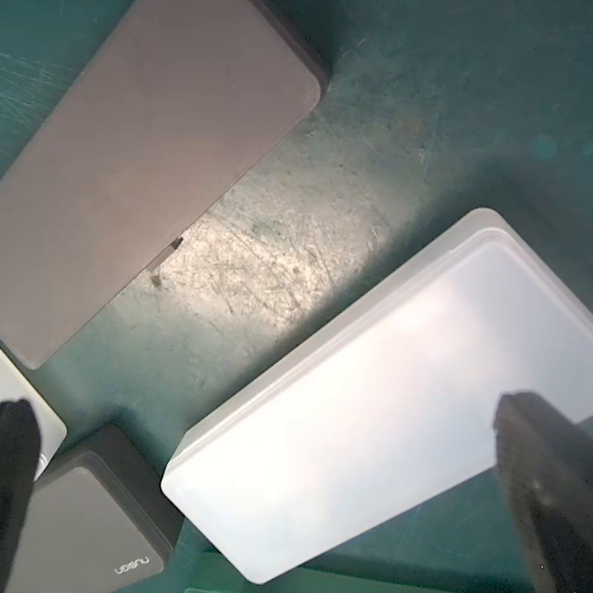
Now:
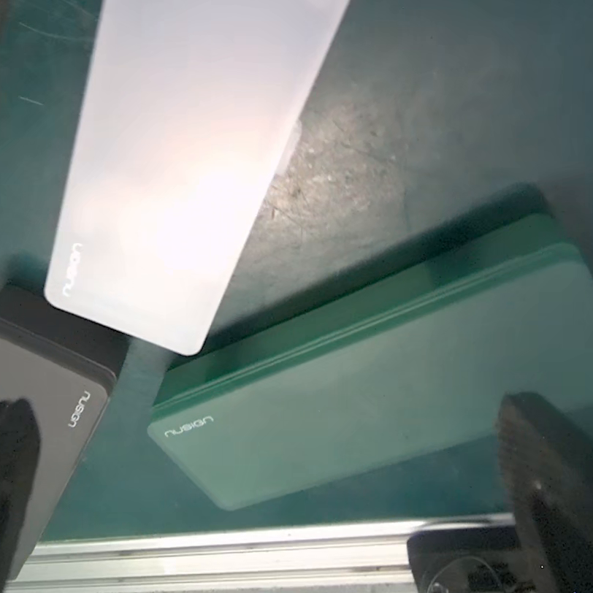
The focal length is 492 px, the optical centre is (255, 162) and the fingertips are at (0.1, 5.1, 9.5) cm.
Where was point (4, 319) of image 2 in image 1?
[103, 461]
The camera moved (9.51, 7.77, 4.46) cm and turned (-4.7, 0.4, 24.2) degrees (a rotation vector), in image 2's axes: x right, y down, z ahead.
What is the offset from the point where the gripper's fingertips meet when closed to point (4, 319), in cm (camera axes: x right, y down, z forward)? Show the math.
Match in image 1: (103, 461)
Lens distortion: small
Corrected for the turn = (103, 461) rotated by (4.7, -0.4, -24.2) degrees = (228, 444)
Parallax in x = 228 - 4 = 224 px
Pixels from centre = 228 - 255 = -27 px
Depth = (focal length × move right - pixels from centre × move ahead) / parallax = (492 × 9.51 - (-27) × 4.46) / 224 = (4678.92 - (-120.42)) / 224 = 4799.34 / 224 = 21.4 cm
Right of the camera ≈ -10.9 cm
Down from the camera ≈ 6.4 cm
Offset = (right, down, depth) - fingertips = (-10.9, 6.4, 21.4) - (0.1, 5.1, 9.5) = (-11.0, 1.3, 11.9) cm
Would closing now pinch that exact spot? no
